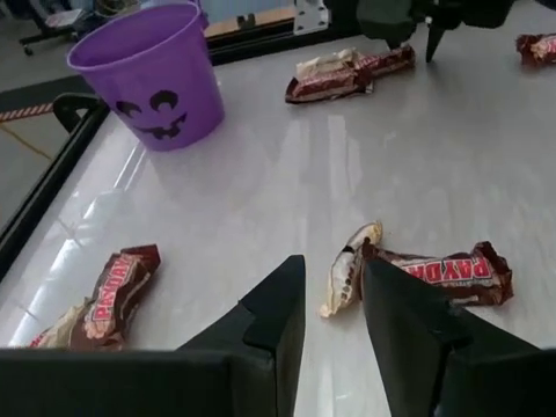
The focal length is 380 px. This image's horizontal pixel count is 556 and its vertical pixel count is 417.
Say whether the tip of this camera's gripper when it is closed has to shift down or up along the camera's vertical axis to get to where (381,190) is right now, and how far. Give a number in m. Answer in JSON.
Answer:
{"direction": "up", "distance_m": 0.036}

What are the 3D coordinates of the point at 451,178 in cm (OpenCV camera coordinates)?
(14.5, -2.5, 30.5)

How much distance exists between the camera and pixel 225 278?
303mm

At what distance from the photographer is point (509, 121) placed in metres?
0.331

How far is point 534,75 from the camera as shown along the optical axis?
14.26 inches

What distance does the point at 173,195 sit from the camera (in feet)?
1.293

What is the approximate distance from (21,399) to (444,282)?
0.233m

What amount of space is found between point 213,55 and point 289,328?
573 mm

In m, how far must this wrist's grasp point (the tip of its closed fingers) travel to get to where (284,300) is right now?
0.036

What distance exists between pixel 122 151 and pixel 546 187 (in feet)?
1.490

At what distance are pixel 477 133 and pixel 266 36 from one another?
368mm

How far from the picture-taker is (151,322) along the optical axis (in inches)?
11.62

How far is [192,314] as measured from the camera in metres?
0.289

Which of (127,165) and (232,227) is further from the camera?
(127,165)

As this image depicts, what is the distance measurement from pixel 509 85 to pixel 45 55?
4.982 meters

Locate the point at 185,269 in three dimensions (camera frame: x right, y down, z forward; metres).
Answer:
(-0.077, 0.051, 0.321)

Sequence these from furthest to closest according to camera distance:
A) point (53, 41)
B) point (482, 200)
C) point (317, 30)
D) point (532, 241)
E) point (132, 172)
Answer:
point (53, 41)
point (317, 30)
point (132, 172)
point (482, 200)
point (532, 241)

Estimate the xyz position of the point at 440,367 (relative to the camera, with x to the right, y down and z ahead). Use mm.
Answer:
(27, 27, 61)

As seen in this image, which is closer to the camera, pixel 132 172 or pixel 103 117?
pixel 132 172

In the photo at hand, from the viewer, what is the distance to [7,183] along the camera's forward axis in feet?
8.290

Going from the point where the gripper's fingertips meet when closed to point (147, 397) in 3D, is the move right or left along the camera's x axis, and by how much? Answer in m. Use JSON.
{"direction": "left", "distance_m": 0.030}

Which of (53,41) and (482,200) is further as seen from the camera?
(53,41)

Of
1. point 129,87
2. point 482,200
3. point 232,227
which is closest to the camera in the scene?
point 482,200

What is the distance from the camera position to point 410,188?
0.311m

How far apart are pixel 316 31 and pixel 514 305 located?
442mm

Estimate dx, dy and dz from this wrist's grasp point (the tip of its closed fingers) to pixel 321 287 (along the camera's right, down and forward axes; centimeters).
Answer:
(1.5, 3.8, 16.4)

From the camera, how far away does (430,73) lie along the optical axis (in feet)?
1.357
